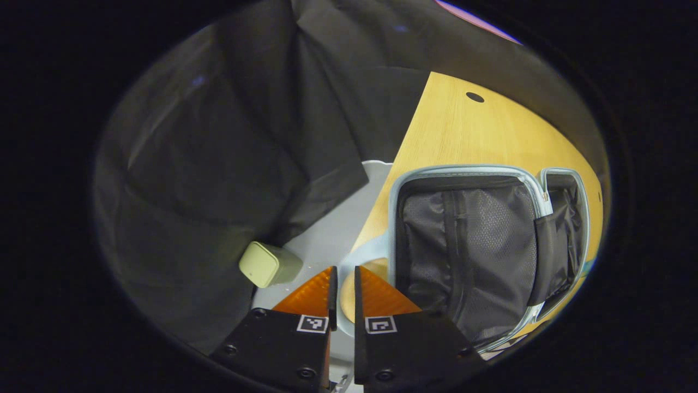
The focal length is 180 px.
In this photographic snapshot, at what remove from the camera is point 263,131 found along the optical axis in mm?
391

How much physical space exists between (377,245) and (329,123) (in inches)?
22.59

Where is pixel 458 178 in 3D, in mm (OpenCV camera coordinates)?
(123, -26, 166)

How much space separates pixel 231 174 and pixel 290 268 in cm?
53.9

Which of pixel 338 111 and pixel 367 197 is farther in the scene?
pixel 367 197

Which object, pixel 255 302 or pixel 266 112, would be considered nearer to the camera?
pixel 266 112

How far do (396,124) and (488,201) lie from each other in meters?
0.663

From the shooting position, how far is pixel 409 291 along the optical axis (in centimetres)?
16.4

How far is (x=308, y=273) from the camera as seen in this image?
32.23 inches

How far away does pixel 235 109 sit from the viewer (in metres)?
0.269

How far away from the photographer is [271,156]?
1.551ft

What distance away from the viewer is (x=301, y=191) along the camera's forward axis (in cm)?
73.1

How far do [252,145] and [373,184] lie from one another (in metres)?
0.713

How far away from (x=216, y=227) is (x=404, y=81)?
0.809 meters

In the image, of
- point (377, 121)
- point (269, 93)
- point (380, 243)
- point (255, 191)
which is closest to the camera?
point (380, 243)

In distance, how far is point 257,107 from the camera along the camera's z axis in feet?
1.074

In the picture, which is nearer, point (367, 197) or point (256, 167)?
point (256, 167)

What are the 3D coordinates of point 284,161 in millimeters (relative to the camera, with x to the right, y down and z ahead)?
(-211, -141, 539)

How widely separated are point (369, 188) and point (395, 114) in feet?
1.546

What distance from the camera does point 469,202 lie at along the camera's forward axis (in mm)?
180

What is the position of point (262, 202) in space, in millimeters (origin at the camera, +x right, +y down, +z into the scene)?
(-284, 11, 525)

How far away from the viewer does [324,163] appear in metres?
0.711

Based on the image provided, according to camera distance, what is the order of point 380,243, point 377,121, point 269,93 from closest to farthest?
point 380,243 → point 269,93 → point 377,121
